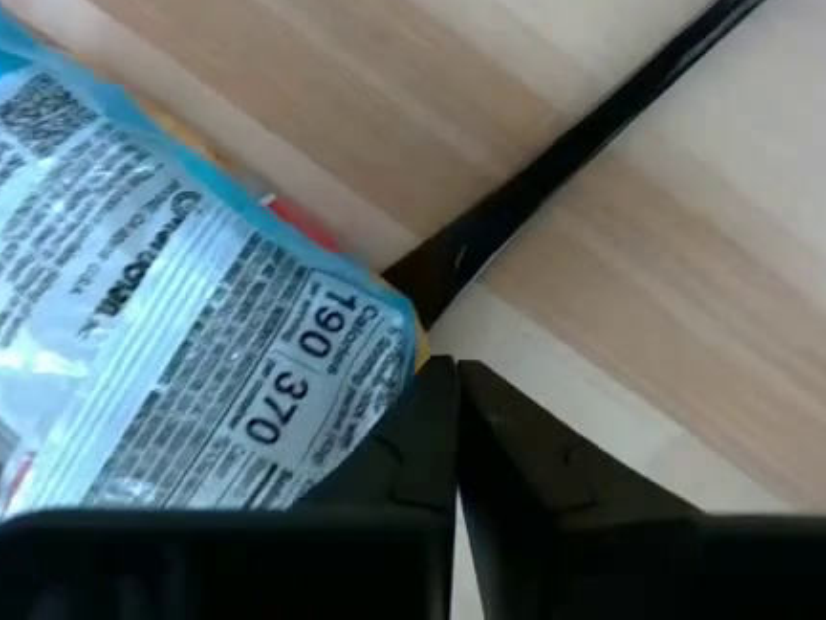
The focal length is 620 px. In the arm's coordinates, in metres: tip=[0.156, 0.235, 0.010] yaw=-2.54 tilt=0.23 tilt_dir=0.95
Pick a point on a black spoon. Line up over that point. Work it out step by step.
Black spoon: at (448, 259)
Spot straight below the gripper: (473, 323)
Offset right in the picture: about -0.006 m
Offset up in the picture: about 0.014 m
Picture right, in the arm's axes = (cos(yaw), sin(yaw)) = (cos(-2.54), sin(-2.54)) = (-0.824, -0.566)
Picture up, in the arm's axes = (-sin(yaw), cos(yaw)) = (0.566, -0.824)
Move = offset right * picture right + offset up * picture up = -0.006 * (-0.824, -0.566) + 0.014 * (0.566, -0.824) = (0.013, -0.008) m
Target = tip + move = (0.156, 0.235) + (0.013, -0.008) = (0.169, 0.227) m
Distance to move = sqrt(0.013^2 + (-0.008)^2) = 0.015 m
Lined up before moving (within 0.02 m)? 0.015 < 0.02, so yes
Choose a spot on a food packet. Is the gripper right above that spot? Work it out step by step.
Food packet: at (152, 358)
Spot straight below the gripper: (473, 323)
Offset right in the picture: about -0.047 m
Offset up in the picture: about 0.009 m (measured parallel to the ground, though from here the point appears below the landing spot)
Picture right, in the arm's axes = (cos(yaw), sin(yaw)) = (cos(-2.54), sin(-2.54)) = (-0.824, -0.566)
Picture up, in the arm's axes = (-sin(yaw), cos(yaw)) = (0.566, -0.824)
Move = offset right * picture right + offset up * picture up = -0.047 * (-0.824, -0.566) + 0.009 * (0.566, -0.824) = (0.044, 0.019) m
Target = tip + move = (0.156, 0.235) + (0.044, 0.019) = (0.200, 0.254) m
Distance to move = sqrt(0.044^2 + 0.019^2) = 0.048 m
Lined up (within 0.02 m)? 0.048 >= 0.02, so no
